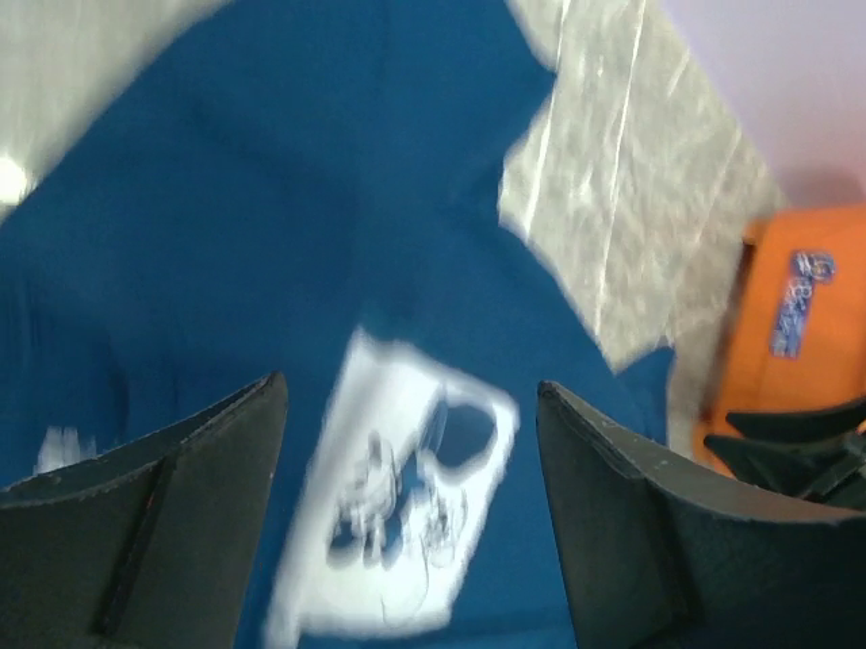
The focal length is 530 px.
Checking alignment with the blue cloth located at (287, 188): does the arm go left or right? left
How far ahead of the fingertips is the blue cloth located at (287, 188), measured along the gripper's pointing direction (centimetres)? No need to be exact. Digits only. 15
